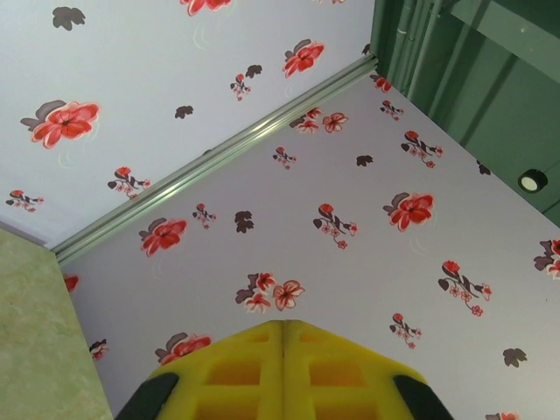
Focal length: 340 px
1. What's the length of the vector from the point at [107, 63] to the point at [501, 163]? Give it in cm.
Somewhere around 229.8 cm.
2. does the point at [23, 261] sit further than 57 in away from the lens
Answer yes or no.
No.
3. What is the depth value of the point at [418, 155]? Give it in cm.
Close to 84.3 cm.
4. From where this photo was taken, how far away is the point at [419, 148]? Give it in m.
Around 0.851 m.
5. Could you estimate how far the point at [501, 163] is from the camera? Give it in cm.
The depth is 213.5 cm.
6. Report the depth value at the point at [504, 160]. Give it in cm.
Its depth is about 210.4 cm.
